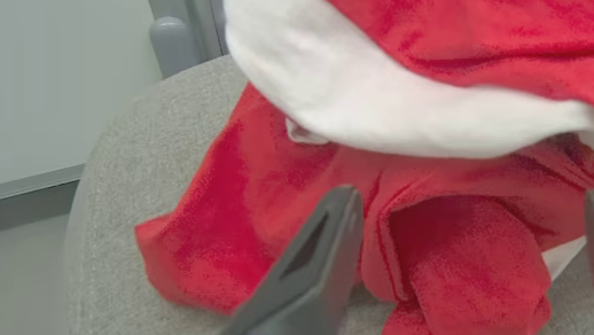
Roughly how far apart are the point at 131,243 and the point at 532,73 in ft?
0.636

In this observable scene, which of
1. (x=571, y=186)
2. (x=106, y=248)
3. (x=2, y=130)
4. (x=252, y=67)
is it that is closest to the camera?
(x=571, y=186)

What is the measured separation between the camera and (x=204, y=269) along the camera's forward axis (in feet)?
0.644

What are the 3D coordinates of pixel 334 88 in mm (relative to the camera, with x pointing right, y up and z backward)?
(9, 20, -144)

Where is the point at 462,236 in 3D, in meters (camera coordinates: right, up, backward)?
(0.044, -0.019, -0.146)

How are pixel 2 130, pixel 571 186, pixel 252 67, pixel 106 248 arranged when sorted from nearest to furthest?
pixel 571 186 → pixel 252 67 → pixel 106 248 → pixel 2 130

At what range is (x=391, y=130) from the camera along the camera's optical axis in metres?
0.131

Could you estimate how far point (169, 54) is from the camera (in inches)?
25.88

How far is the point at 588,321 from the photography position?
165 millimetres

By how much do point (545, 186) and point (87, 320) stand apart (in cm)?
18.8

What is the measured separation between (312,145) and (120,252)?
11.9 cm

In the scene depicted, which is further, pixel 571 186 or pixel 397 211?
pixel 397 211

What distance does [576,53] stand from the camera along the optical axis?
111 millimetres

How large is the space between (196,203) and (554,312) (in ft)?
0.400

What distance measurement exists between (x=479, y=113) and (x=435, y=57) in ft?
0.066

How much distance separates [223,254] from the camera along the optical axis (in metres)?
0.195

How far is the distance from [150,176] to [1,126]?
461 mm

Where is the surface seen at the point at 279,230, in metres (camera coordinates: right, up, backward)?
(-0.005, -0.019, -0.177)

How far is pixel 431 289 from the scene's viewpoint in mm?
151

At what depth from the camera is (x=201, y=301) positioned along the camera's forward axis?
0.198 meters

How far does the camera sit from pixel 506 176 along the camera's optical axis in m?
0.133

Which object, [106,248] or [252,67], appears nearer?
[252,67]
